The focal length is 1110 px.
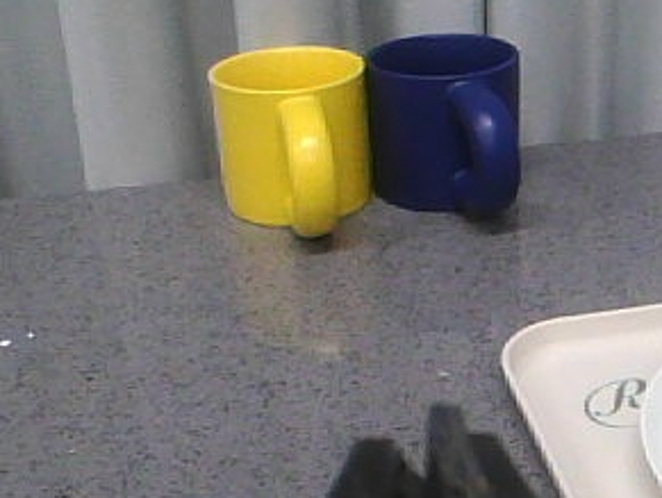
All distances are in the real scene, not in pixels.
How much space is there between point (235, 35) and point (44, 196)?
0.155 metres

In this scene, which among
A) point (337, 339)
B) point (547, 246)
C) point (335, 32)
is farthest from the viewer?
point (335, 32)

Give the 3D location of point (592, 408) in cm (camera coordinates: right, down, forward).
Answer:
(10.6, 6.5, 44.7)

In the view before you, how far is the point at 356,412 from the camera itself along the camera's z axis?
0.461m

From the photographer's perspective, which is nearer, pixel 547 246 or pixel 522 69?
pixel 547 246

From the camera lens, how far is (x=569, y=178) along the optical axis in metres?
0.667

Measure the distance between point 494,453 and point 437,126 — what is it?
50.9 centimetres

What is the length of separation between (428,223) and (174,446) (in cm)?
22.7

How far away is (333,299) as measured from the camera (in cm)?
55.2

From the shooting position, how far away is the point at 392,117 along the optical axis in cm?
62.2

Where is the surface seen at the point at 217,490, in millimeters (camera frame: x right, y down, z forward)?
(-42, 90, 423)

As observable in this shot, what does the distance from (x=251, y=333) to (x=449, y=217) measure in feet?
0.511

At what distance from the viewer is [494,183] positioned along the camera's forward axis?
58.4cm

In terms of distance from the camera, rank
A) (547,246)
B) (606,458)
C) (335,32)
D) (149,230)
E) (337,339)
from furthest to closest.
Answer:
(335,32)
(149,230)
(547,246)
(337,339)
(606,458)

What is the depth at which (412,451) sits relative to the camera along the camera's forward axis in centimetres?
42.5

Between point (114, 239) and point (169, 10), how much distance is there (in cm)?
14.7

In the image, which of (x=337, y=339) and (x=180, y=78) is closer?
(x=337, y=339)

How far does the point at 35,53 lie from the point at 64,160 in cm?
6.9

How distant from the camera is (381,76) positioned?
0.620 meters

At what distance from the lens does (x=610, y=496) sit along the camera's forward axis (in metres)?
0.396

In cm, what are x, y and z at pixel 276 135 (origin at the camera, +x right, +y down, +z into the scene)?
(-2.9, -6.1, 60.4)

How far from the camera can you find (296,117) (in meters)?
0.590
